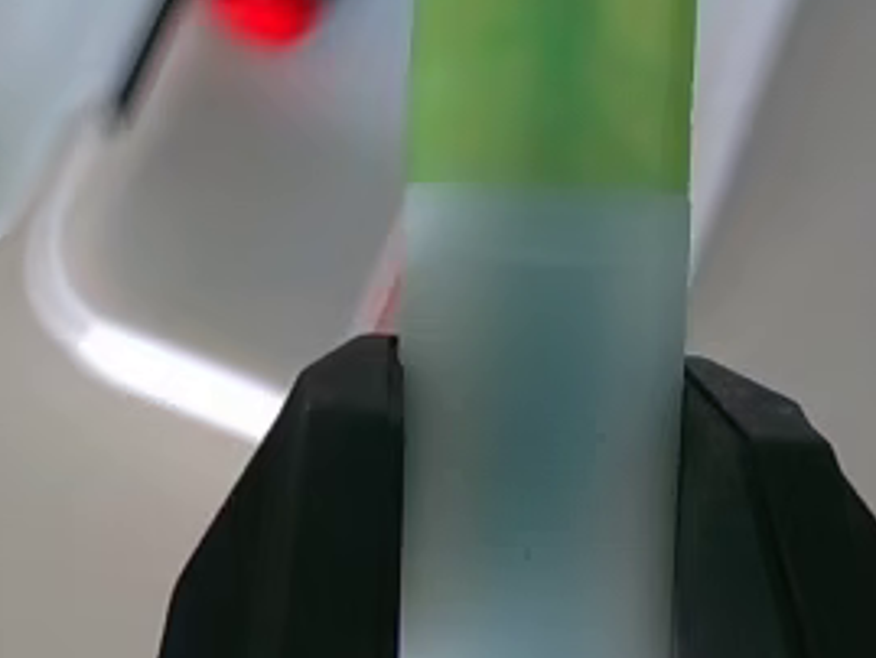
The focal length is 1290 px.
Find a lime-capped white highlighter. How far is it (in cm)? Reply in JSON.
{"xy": [545, 307], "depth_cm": 10.2}
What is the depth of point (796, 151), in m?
0.199
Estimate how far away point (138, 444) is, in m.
0.192
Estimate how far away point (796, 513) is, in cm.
8.9
